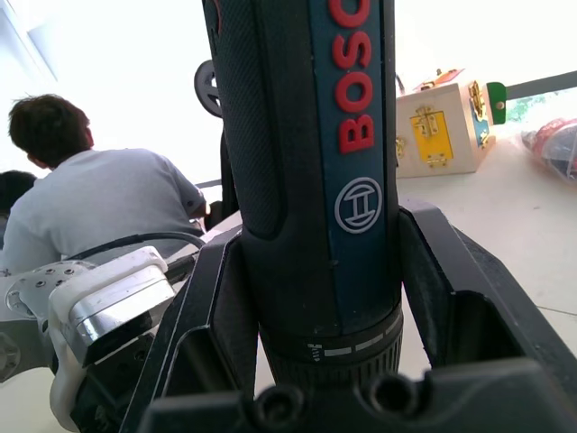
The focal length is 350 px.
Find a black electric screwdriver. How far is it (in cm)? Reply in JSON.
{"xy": [305, 67], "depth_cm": 5.9}
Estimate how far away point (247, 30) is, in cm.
5.9
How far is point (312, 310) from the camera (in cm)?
7.8
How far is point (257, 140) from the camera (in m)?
0.065
